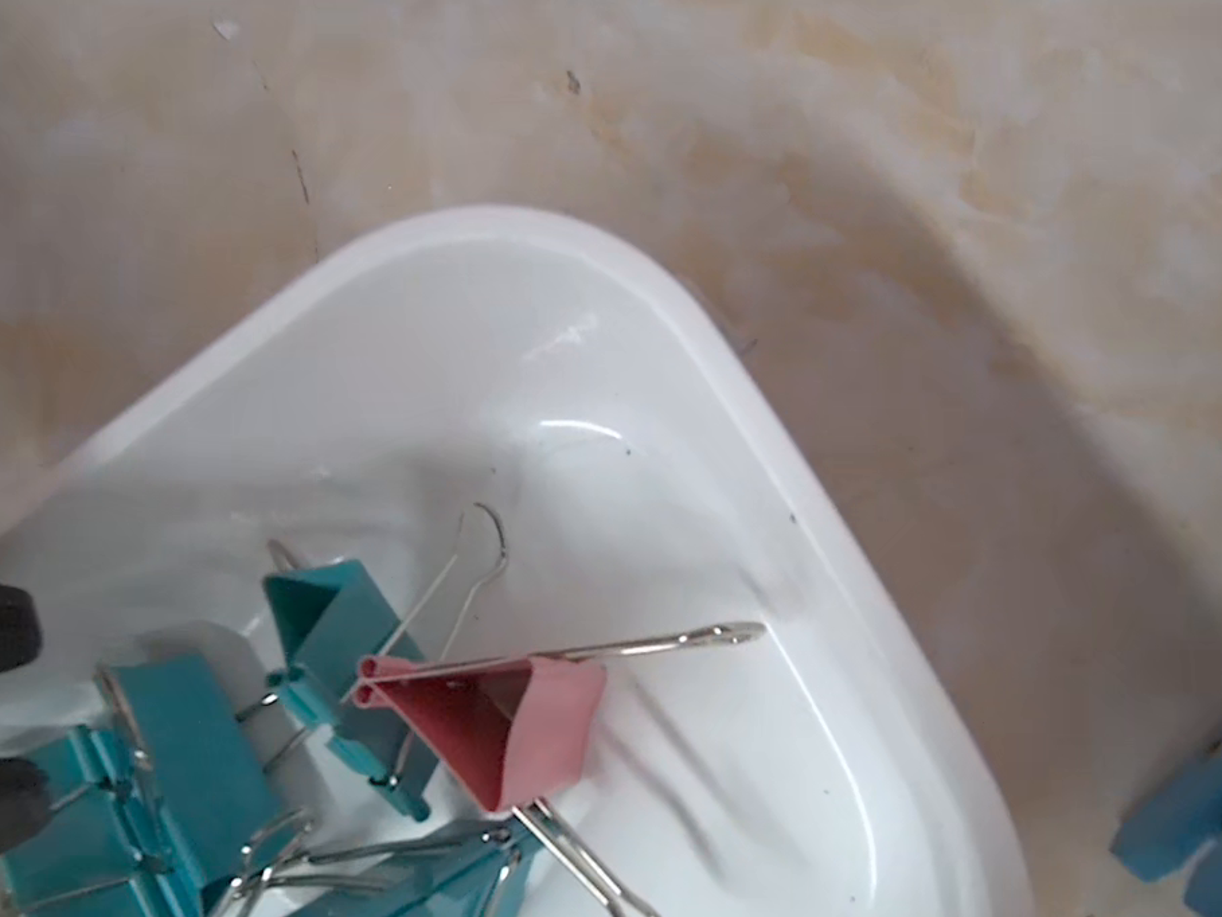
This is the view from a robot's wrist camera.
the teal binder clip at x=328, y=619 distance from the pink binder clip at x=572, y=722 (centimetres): 5.0
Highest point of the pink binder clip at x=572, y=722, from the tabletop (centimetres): 5.4
